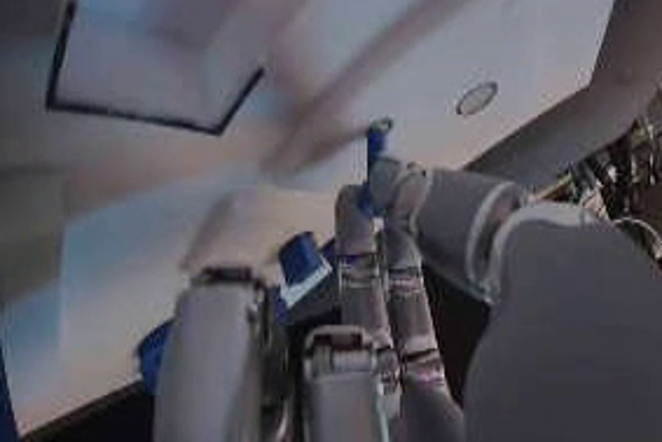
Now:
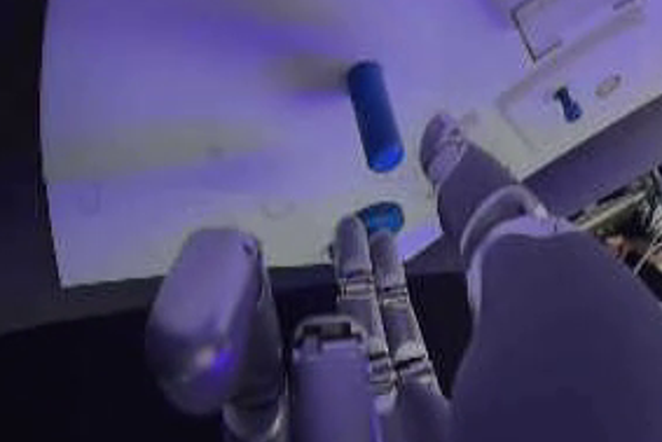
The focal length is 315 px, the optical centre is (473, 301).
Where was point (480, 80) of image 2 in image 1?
[205, 162]
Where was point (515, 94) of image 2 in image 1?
[292, 155]
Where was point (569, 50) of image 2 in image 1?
[367, 57]
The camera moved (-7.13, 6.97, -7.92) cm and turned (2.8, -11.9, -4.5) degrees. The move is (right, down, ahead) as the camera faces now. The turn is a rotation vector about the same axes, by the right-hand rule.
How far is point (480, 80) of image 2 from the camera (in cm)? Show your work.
In image 1: (205, 162)
Lens distortion: too large to triangulate
Depth by eye ≈ 17.4 cm
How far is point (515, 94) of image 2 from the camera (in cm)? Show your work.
In image 1: (292, 155)
Lens distortion: too large to triangulate
Depth by eye ≈ 19.6 cm
